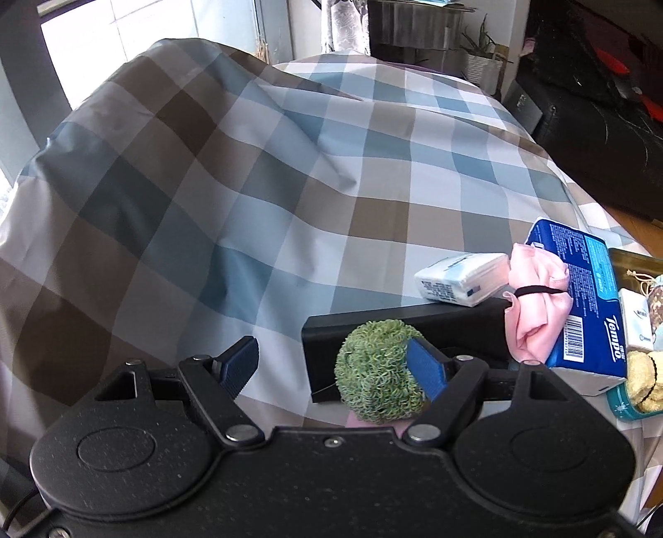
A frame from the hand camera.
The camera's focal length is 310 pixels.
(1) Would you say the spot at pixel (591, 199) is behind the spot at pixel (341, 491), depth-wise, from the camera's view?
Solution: yes
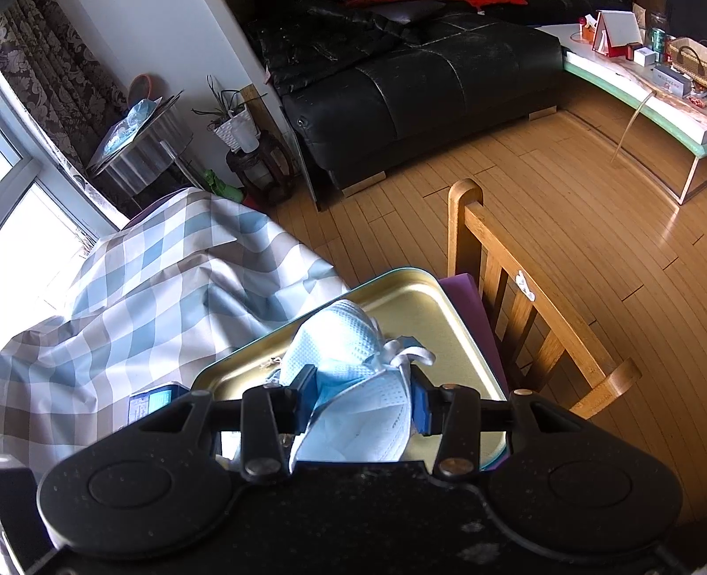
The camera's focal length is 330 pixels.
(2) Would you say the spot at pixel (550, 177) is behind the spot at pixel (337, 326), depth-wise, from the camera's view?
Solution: yes
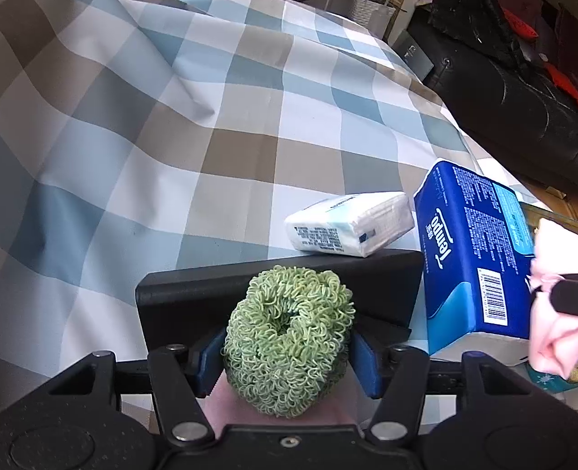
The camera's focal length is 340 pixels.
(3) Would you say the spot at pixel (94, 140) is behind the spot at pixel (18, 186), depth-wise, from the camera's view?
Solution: yes
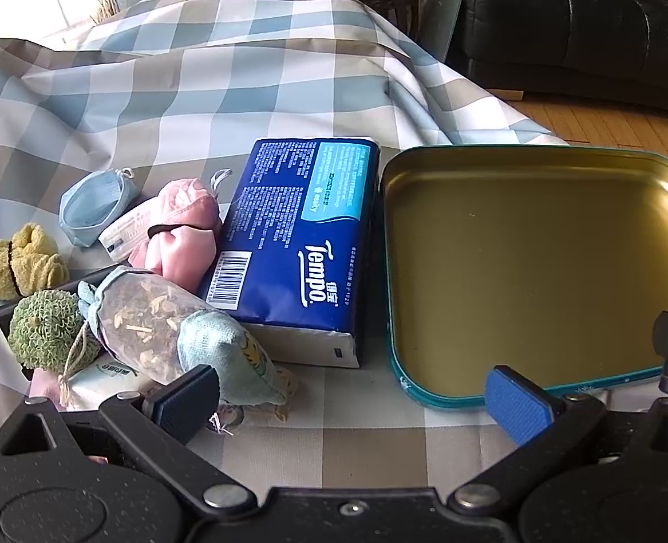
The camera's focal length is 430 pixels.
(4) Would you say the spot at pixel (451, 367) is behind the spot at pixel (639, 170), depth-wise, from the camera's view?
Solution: no
